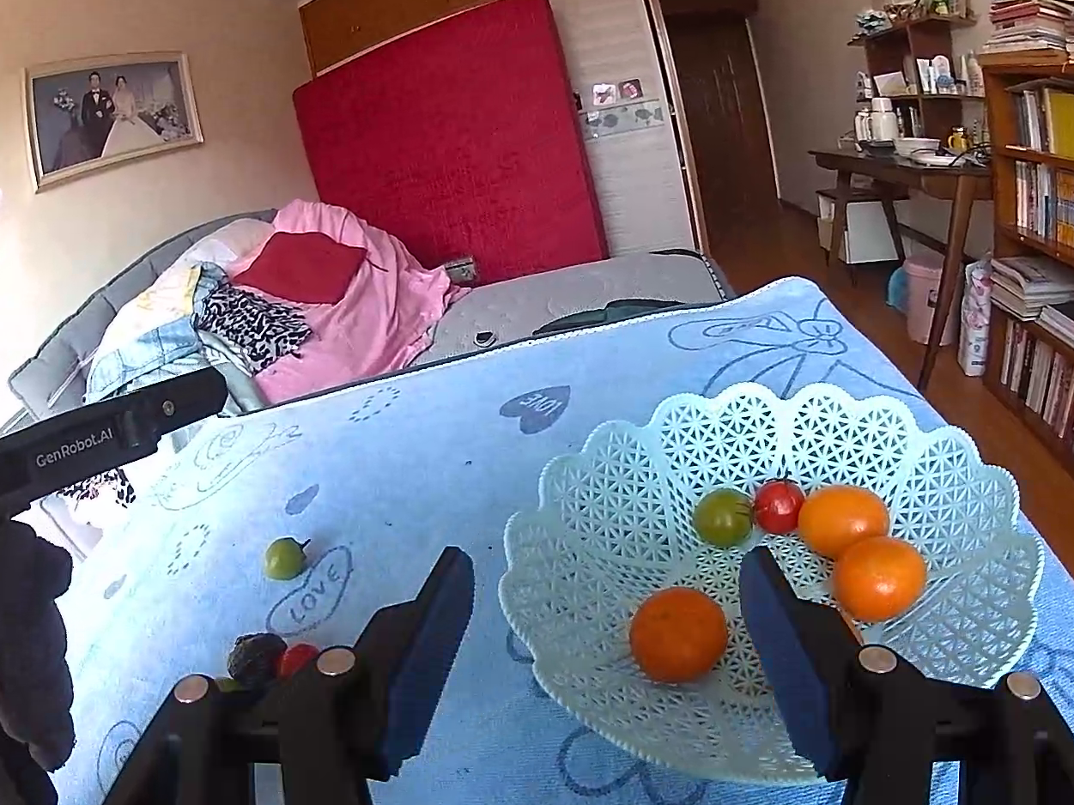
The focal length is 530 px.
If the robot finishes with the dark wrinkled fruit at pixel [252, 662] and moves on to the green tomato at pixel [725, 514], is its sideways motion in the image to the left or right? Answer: right
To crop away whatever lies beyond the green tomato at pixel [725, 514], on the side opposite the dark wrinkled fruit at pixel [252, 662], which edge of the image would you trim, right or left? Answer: right
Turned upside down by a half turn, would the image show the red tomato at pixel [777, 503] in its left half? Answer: yes
